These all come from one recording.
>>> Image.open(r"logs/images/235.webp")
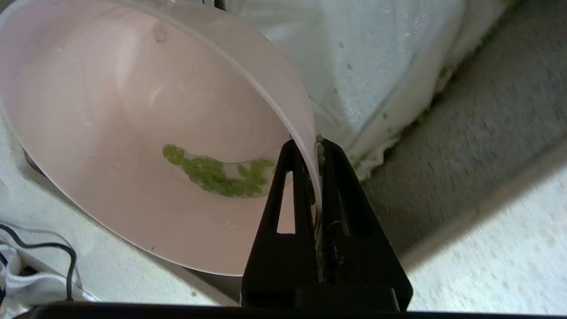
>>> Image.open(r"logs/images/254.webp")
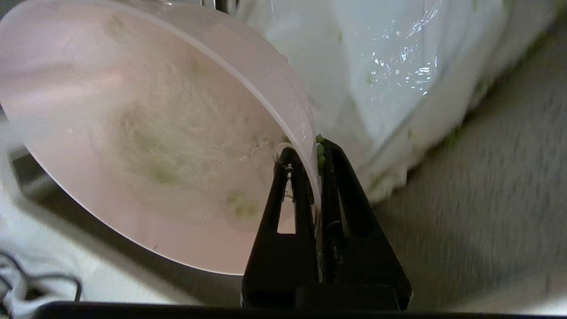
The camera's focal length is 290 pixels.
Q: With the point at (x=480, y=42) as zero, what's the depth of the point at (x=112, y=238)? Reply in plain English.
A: 0.086 m, approximately.
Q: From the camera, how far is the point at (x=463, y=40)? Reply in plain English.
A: That's 0.260 m.
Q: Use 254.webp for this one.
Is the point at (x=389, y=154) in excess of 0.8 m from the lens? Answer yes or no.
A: No
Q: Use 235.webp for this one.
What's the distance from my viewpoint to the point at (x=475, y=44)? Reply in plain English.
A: Around 0.296 m.
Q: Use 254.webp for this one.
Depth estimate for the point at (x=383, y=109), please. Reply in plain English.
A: 0.314 m or so.
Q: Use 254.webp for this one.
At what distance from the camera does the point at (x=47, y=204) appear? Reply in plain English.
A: Roughly 0.340 m.
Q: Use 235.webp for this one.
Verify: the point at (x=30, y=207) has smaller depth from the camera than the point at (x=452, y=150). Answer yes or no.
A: No
